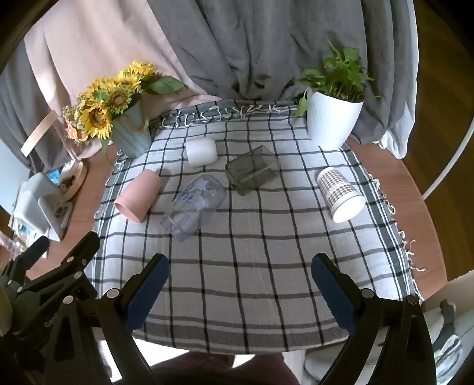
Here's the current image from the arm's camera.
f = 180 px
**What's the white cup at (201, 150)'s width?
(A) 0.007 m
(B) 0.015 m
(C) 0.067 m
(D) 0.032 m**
(C)

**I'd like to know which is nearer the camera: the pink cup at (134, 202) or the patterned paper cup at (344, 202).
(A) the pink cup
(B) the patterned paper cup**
(B)

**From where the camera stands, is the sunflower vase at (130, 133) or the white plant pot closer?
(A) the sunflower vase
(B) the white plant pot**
(B)

